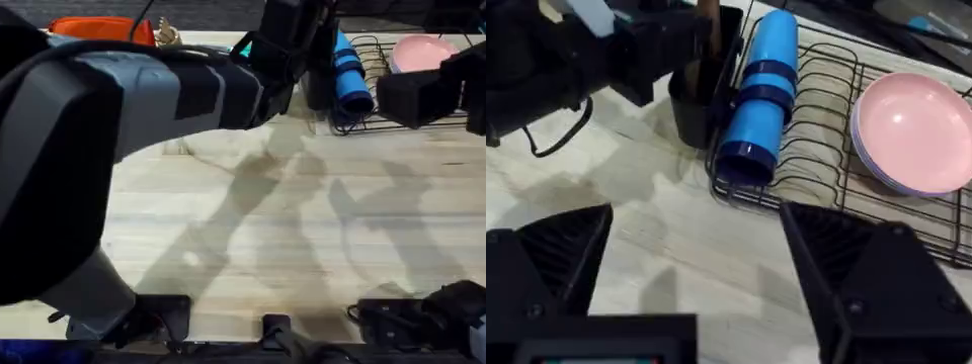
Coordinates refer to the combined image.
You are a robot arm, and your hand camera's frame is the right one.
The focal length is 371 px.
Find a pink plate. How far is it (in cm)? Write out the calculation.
Location: (919, 132)
Endpoints: (865, 91), (969, 180)
Span in pixels = √((969 − 865)² + (180 − 91)²) = 137 px
True span ≈ 17.6 cm
Distance from the camera = focal length × true span ÷ span in pixels = 371 × 17.6 ÷ 137 = 47.7 cm
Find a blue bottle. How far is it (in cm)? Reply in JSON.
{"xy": [759, 92], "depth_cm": 45.9}
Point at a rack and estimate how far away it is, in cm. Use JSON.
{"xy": [838, 176], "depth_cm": 52.2}
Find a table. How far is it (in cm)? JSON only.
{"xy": [637, 233], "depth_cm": 48.0}
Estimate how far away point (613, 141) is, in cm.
52.0
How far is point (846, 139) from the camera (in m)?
0.541
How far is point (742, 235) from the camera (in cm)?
48.8
